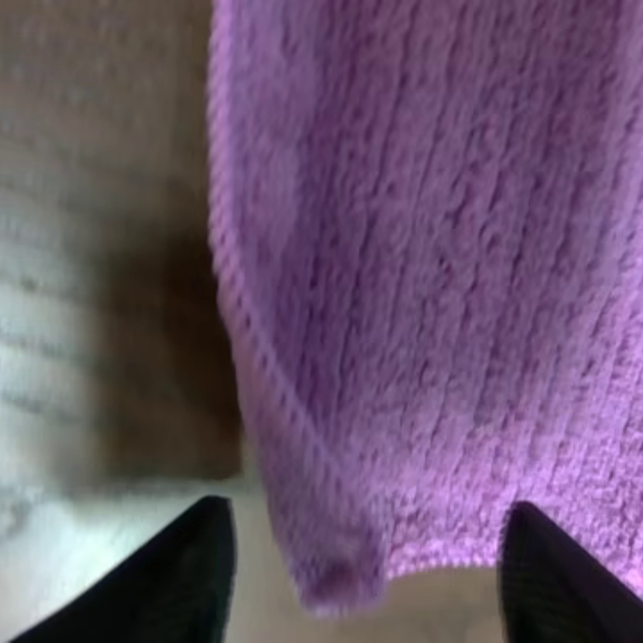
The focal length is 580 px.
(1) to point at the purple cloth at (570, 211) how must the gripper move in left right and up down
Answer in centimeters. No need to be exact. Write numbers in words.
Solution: Four centimetres right, four centimetres up
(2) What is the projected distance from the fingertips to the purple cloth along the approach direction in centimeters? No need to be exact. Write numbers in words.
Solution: Three centimetres
